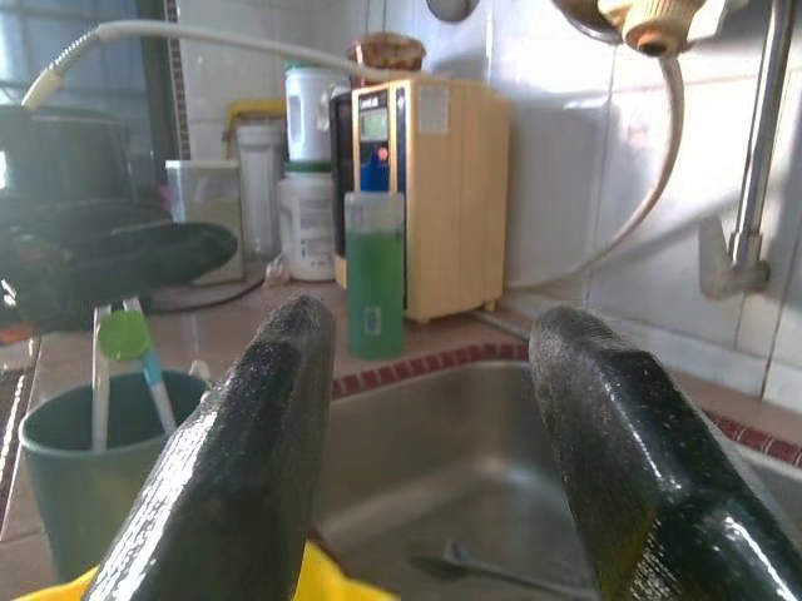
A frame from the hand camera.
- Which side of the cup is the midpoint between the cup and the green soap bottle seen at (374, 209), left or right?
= right
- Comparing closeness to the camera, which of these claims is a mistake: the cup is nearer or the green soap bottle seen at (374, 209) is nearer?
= the green soap bottle is nearer
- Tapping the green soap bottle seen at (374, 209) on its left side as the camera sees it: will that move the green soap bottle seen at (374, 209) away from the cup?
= yes
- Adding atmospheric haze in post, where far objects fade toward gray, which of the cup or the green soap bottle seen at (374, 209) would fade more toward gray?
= the green soap bottle
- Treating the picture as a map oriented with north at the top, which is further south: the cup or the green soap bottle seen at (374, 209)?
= the cup
